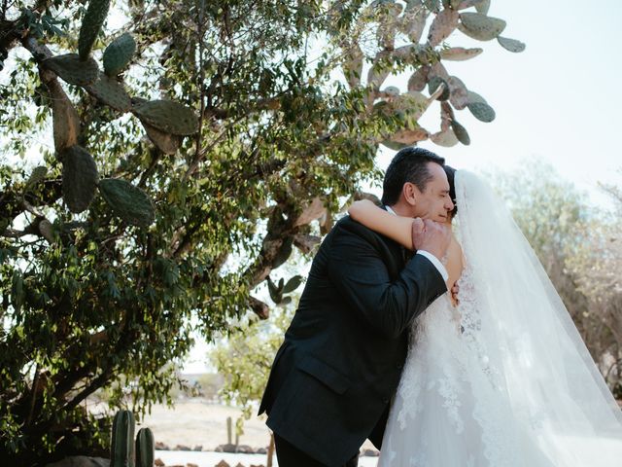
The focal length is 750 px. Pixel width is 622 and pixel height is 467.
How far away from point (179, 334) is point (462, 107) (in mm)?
4296

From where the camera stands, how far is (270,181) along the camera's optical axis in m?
6.65

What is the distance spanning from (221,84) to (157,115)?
1.00 meters

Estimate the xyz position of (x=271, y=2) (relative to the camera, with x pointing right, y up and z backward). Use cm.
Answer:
(-31, 181, -589)

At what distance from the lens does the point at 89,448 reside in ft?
24.2

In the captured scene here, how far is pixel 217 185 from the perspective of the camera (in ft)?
21.0

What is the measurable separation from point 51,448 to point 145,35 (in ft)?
11.9

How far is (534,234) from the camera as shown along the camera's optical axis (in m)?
24.7

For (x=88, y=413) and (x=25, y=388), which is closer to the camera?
(x=25, y=388)

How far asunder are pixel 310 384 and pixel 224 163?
4322mm

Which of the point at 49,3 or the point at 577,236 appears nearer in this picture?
the point at 49,3

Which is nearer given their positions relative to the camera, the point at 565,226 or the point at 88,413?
the point at 88,413

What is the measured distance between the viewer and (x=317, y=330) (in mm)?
2334

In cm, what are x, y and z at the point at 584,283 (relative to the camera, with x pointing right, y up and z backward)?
(812, -149, -2228)

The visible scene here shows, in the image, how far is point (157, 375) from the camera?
657cm

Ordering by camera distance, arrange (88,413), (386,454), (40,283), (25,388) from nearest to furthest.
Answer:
(386,454) → (40,283) → (25,388) → (88,413)

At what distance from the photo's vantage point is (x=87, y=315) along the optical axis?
17.7ft

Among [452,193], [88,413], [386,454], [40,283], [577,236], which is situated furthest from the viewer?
[577,236]

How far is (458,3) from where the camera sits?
8.30m

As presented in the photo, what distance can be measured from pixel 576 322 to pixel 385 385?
2523cm

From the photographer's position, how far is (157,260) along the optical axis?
546cm

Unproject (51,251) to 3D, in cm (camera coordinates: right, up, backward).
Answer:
(-176, -12, -507)

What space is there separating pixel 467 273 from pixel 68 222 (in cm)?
373
